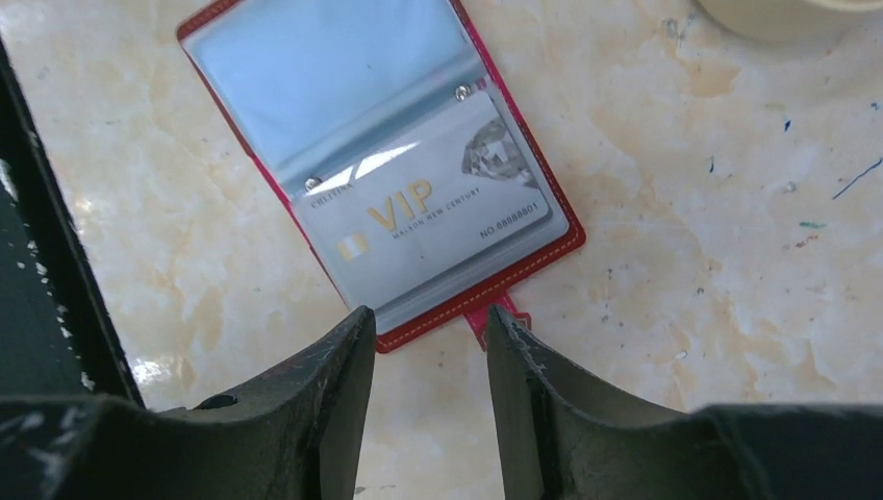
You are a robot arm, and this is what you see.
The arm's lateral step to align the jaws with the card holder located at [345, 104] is 3.3 cm to the left.
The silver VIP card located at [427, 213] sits 4.5 cm from the gripper's fingertips.
